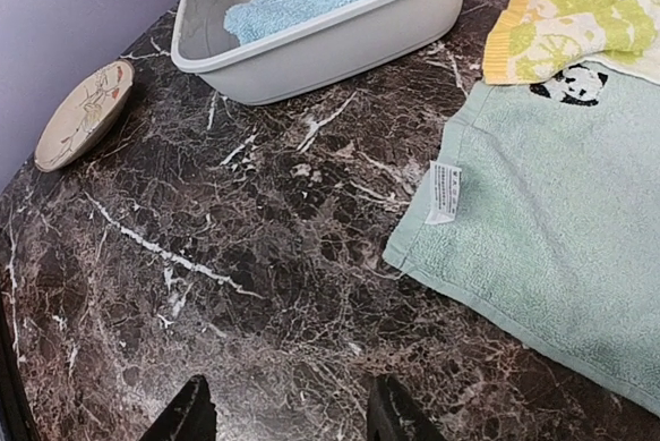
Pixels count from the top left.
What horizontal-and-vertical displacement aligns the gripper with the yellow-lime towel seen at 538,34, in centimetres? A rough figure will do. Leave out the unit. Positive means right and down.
[+18, -10]
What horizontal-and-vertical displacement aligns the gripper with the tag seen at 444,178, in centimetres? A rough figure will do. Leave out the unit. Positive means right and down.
[+8, -1]
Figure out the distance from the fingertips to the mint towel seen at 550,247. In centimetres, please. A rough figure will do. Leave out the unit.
17
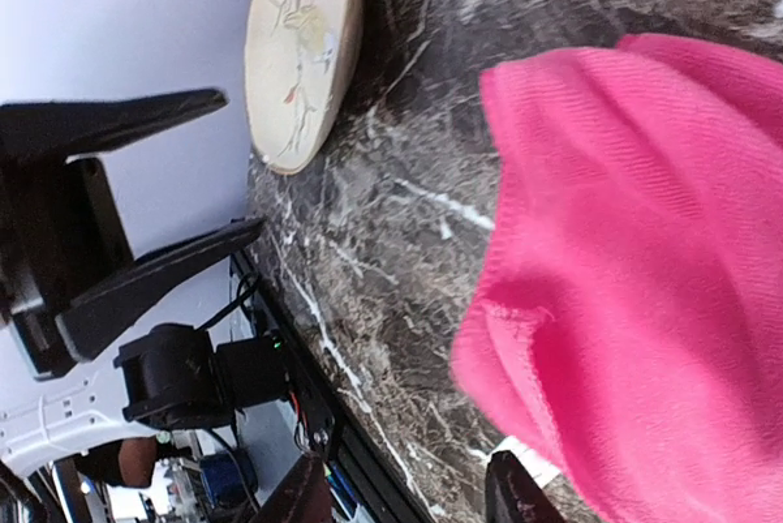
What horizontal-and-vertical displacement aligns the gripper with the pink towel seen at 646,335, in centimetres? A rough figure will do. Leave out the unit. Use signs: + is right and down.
[+7, -1]
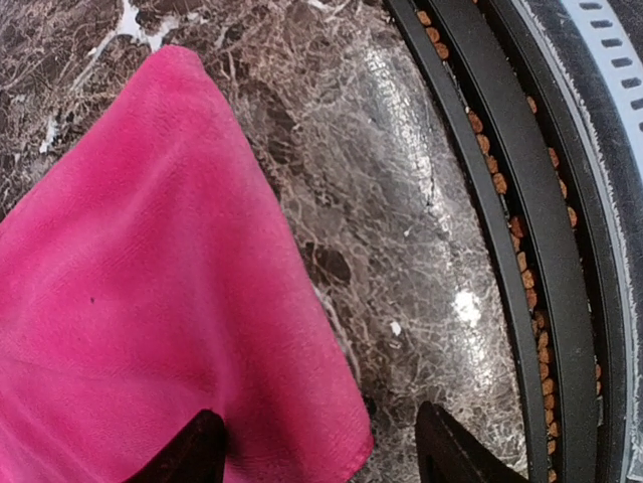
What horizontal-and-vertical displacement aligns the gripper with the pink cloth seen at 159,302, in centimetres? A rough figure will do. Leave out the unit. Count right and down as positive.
[-6, -2]
